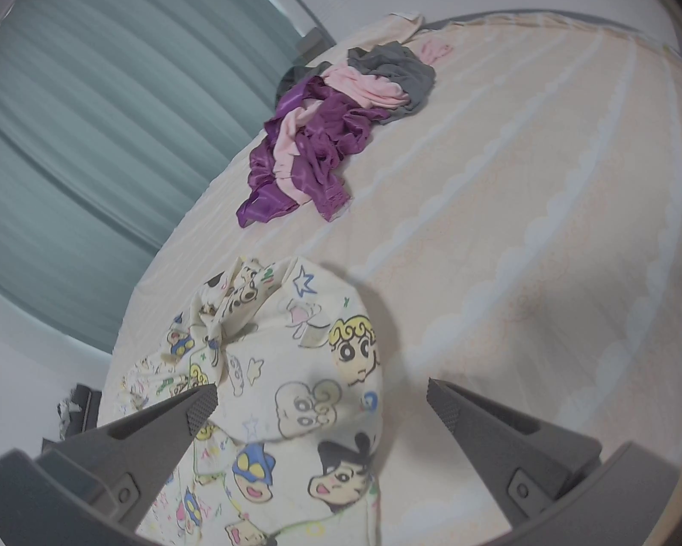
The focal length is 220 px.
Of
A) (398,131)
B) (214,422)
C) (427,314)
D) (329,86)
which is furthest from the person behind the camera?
(329,86)

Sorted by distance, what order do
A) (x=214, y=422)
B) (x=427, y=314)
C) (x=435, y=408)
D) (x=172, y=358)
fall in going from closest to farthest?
1. (x=435, y=408)
2. (x=427, y=314)
3. (x=214, y=422)
4. (x=172, y=358)

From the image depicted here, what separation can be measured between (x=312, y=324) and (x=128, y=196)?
5.524 feet

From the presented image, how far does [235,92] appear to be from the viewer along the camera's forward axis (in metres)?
1.002

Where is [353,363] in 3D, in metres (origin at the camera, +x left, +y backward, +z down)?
(-0.007, -0.116, 0.049)

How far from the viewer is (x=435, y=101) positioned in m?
0.242

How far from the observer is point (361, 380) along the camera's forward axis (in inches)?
4.28

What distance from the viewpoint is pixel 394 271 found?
0.155 metres

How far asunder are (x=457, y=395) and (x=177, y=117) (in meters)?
1.626

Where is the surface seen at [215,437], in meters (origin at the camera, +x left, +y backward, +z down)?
(0.115, -0.159, 0.158)

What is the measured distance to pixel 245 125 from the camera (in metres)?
1.142

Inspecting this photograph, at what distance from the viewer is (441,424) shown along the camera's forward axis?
93 millimetres

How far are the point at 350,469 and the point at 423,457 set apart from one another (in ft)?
0.121

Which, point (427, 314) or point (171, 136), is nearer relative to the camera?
point (427, 314)

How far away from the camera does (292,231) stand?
10.14 inches

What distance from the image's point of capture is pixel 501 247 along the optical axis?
12.0 cm

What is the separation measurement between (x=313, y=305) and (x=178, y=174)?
1.523m

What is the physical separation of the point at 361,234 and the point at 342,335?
0.315 feet

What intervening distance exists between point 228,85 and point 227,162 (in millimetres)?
487

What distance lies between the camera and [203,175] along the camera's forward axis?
1.196 m

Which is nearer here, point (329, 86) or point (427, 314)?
point (427, 314)

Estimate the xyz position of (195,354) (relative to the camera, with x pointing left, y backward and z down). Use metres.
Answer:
(0.161, -0.206, 0.092)

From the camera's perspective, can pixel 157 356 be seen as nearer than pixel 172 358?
No
